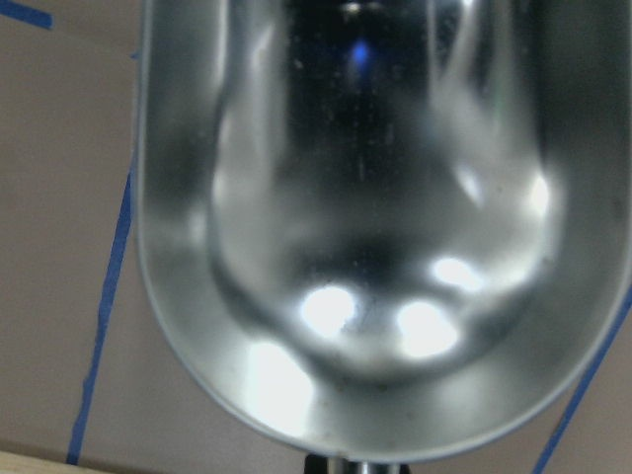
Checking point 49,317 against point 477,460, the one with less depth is point 49,317.
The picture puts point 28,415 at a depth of three hundred seventy-two millimetres.
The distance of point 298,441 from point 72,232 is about two hundred sixty-two millimetres.
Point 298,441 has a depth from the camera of one hundred forty-six millimetres.
